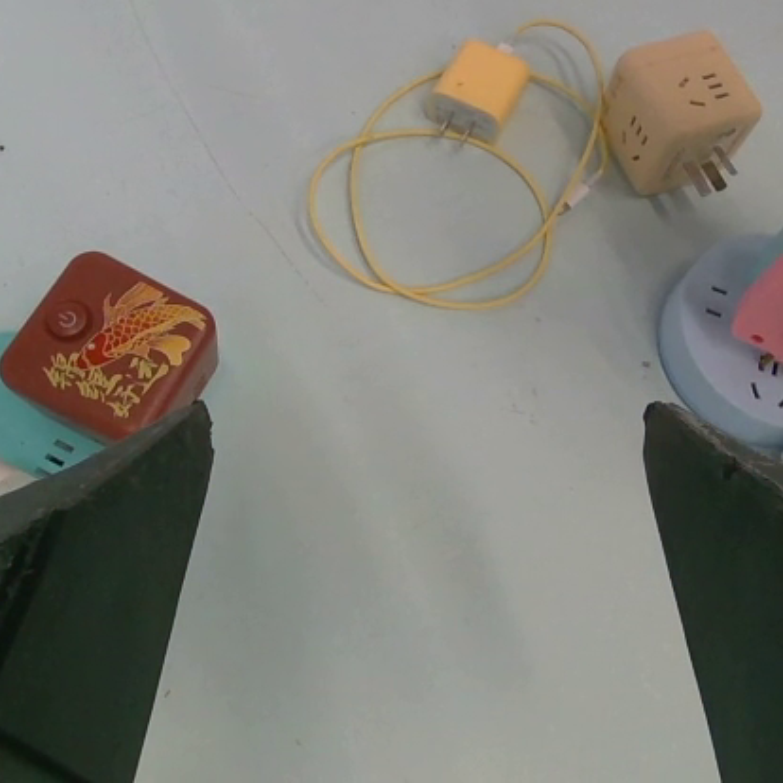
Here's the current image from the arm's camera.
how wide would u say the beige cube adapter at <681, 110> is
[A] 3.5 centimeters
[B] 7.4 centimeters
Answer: B
